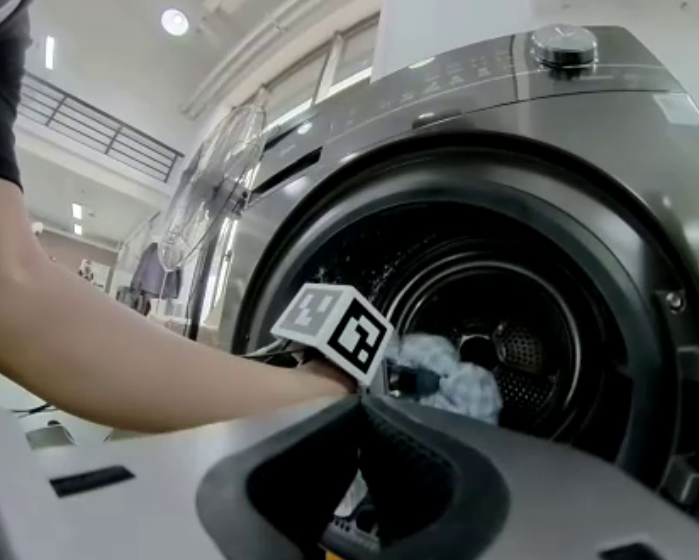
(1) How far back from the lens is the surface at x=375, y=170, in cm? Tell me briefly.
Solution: Depth: 25.4 cm.
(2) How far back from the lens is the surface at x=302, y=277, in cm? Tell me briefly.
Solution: Depth: 31.8 cm.
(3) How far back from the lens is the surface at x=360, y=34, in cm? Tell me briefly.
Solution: Depth: 250.4 cm.
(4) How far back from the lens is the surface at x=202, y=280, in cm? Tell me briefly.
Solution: Depth: 91.7 cm.
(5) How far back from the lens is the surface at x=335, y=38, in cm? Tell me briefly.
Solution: Depth: 265.6 cm.
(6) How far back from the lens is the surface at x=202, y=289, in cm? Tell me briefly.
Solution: Depth: 91.2 cm.
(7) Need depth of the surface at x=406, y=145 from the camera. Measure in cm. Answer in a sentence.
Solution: It's about 22.4 cm away.
